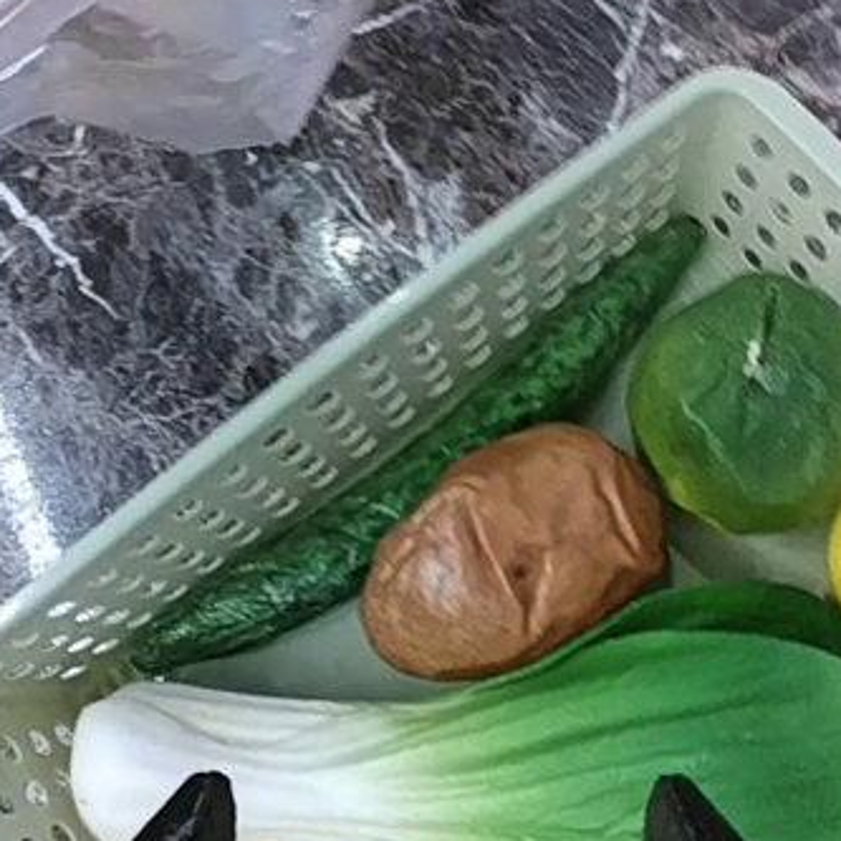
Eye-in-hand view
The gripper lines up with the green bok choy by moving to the right.
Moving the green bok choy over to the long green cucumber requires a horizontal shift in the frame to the left.
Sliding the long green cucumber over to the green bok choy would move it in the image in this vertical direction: down.
